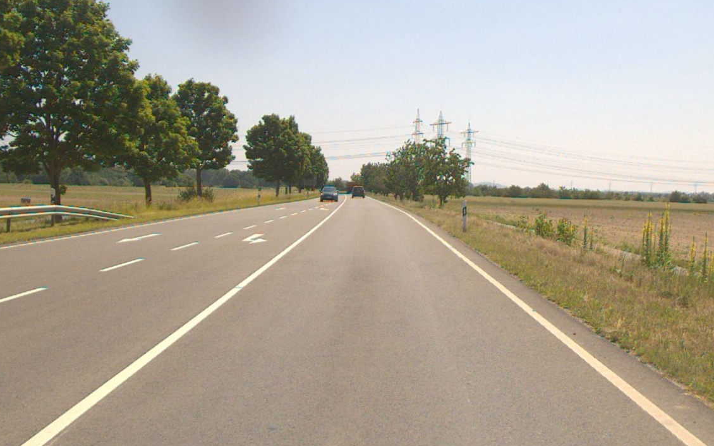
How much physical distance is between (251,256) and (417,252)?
3.97 m

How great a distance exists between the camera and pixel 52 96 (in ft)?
128

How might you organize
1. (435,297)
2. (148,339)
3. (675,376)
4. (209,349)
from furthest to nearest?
(435,297)
(148,339)
(209,349)
(675,376)

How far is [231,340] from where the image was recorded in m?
10.2

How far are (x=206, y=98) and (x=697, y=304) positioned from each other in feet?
200

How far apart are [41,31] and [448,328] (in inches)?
1442

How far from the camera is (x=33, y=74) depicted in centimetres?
4332

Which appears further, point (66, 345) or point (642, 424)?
point (66, 345)

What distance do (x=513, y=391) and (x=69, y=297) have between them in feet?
26.5

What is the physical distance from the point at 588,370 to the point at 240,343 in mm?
3343

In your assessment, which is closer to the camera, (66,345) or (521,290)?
(66,345)

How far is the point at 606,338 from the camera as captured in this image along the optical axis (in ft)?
33.3

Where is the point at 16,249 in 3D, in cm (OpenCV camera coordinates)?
(-785, 58, 2399)

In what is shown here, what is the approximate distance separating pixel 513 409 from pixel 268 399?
68.7 inches

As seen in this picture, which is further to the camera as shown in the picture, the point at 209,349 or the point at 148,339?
the point at 148,339

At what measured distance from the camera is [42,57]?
39873 millimetres

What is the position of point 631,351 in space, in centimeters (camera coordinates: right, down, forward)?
(257, 115, 949)

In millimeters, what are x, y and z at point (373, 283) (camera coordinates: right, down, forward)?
(264, 901, 16007)

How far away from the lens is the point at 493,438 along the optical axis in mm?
6195

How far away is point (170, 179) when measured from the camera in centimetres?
5805

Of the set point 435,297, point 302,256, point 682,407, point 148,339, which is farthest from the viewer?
point 302,256

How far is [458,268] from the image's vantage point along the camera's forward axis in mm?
18769

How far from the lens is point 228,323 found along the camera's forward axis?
37.3ft
